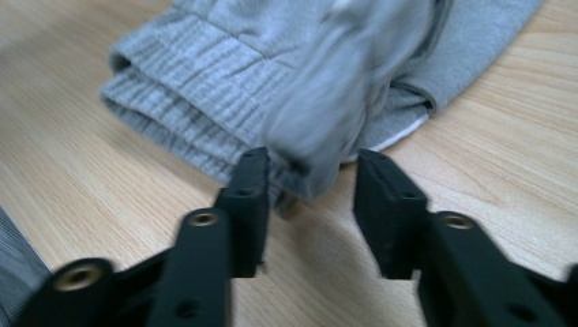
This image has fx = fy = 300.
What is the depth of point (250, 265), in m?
0.076
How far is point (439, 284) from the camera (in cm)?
6.1
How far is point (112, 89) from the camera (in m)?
0.138
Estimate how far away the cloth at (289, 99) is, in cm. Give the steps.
Actual size ≈ 17.2 cm
Edges: (101, 99), (451, 99)
Size in the image = 451 − 101 = 350 px
Depth = focal length × actual size ÷ size in the image = 300 × 17.2 ÷ 350 = 14.7 cm
